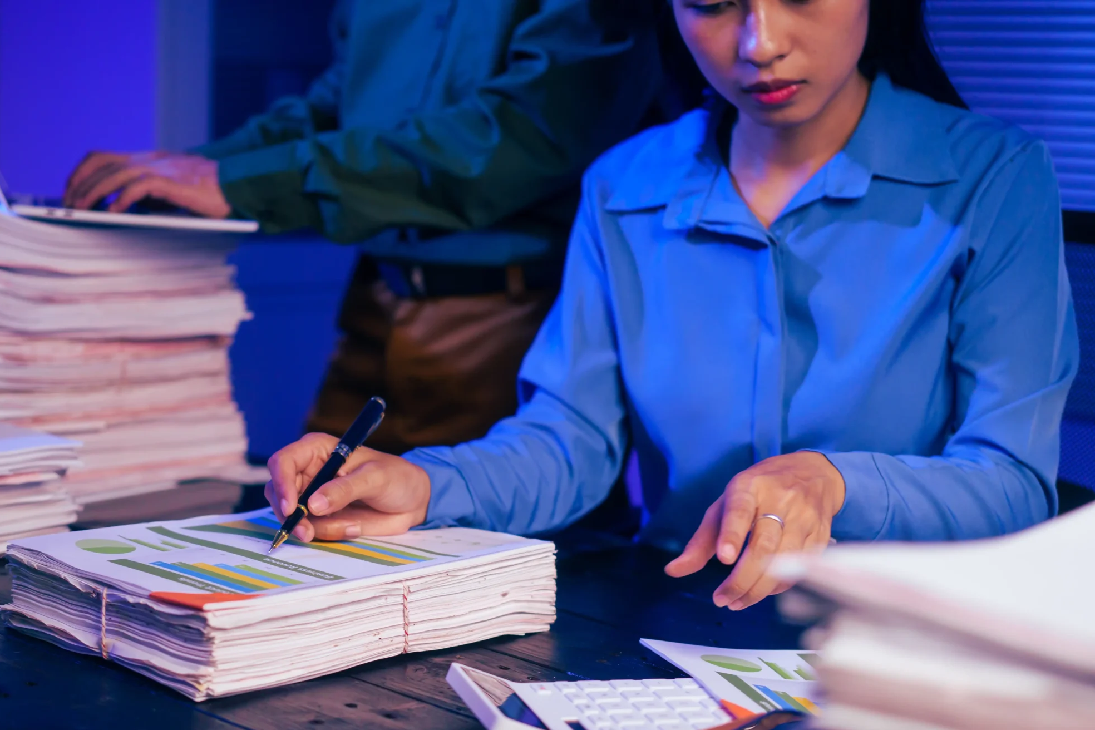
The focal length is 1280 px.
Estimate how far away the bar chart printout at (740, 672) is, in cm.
93.1
